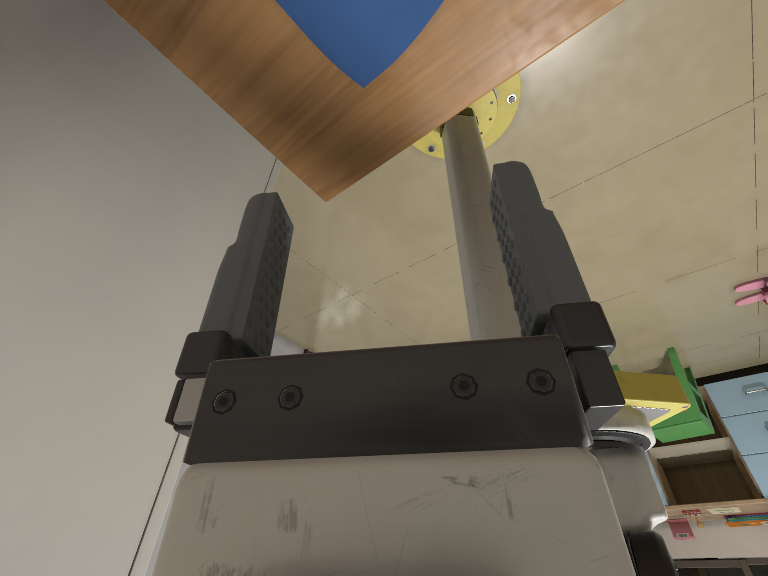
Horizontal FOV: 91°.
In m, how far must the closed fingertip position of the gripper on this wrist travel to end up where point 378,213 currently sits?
1.387

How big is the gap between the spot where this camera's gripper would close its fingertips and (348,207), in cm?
137.8

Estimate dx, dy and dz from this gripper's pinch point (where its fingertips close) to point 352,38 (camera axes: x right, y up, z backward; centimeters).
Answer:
(-3.1, 20.8, -23.3)

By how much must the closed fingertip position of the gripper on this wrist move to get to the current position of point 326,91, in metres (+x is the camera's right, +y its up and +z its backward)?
(-0.061, 0.178, -0.273)

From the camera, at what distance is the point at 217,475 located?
6.3cm

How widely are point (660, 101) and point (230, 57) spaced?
4.206ft

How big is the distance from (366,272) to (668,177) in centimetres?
121.4

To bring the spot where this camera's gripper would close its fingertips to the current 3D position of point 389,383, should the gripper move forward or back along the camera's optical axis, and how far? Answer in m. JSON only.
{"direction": "back", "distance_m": 0.059}

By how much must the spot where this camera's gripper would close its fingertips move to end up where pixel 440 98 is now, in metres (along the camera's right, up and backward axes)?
(0.060, 0.172, -0.276)

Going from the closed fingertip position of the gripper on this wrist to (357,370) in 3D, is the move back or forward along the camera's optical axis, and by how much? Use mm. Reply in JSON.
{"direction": "back", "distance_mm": 56}

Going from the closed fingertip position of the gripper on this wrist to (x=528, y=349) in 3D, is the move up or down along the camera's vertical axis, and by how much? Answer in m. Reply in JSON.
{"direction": "down", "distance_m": 0.042}

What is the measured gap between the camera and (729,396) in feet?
7.701

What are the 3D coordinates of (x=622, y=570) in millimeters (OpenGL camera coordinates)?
(31, -36, -48)

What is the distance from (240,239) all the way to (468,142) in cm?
91.9

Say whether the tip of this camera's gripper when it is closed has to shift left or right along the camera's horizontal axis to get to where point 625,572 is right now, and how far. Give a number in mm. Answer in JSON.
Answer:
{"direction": "right", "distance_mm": 31}

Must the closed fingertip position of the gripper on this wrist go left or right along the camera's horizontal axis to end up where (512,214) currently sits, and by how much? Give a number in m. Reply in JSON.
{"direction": "right", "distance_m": 0.034}

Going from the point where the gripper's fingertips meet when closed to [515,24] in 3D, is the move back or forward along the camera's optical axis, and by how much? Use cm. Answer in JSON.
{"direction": "forward", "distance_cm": 22.2}

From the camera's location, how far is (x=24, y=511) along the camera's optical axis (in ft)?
1.281

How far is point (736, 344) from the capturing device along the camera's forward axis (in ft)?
7.207

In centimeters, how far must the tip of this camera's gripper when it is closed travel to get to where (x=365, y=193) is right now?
133.0
